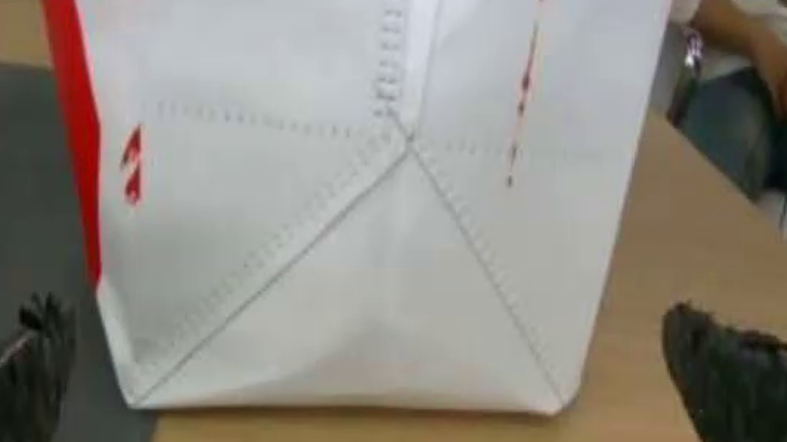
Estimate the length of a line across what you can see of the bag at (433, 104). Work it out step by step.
Physical size ≈ 23.2 cm
Endpoints: (64, 104), (645, 104)
Apparent size = 645 - 64 = 581 px
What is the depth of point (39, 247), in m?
0.385
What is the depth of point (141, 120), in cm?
26.4
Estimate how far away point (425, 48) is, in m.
0.259
